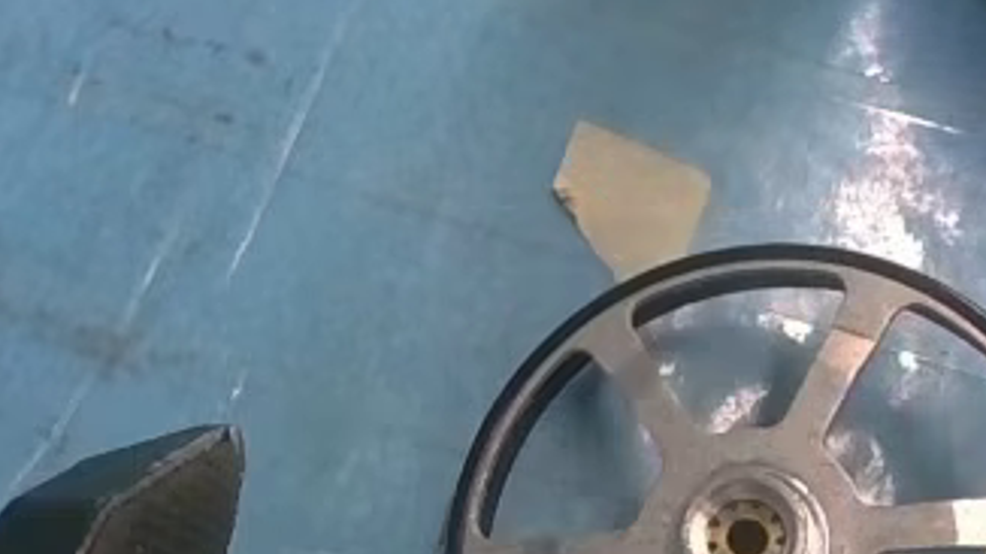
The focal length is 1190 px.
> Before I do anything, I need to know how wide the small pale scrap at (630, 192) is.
2.4 cm
